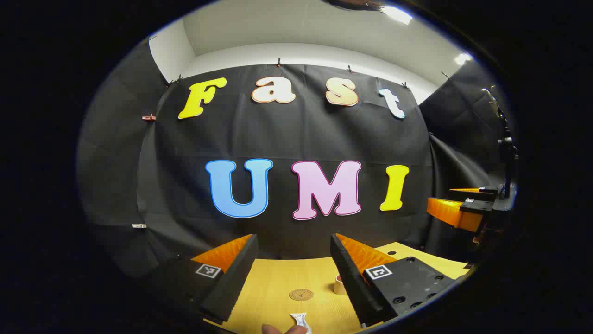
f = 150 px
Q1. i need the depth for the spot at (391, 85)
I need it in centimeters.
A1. roughly 73.5 cm

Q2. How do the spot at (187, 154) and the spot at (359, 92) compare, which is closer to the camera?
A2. the spot at (187, 154)

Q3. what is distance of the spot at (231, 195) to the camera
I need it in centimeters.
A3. roughly 63.7 cm

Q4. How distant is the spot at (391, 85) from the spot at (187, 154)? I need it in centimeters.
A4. roughly 139.7 cm

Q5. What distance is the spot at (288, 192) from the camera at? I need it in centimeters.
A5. roughly 67.0 cm

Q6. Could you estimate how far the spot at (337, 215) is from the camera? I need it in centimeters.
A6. roughly 68.2 cm

